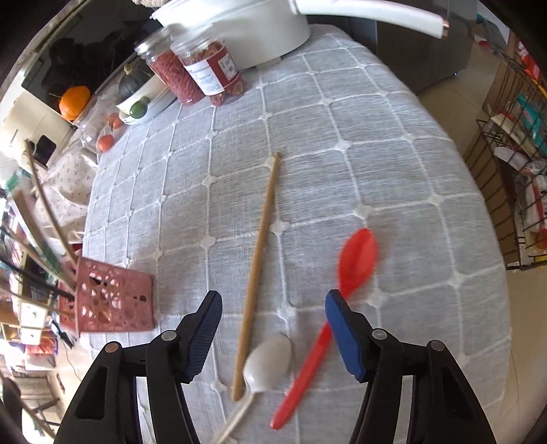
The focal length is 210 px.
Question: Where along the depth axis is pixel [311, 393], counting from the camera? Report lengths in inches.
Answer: 5.2 inches

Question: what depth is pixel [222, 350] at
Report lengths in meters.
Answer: 0.165 meters

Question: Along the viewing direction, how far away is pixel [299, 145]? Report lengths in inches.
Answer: 7.5 inches

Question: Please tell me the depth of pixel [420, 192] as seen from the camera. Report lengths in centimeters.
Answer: 14.5 centimeters

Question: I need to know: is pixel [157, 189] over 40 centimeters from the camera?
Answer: nope

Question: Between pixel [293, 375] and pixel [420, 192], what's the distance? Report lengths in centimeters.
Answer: 18.4 centimeters

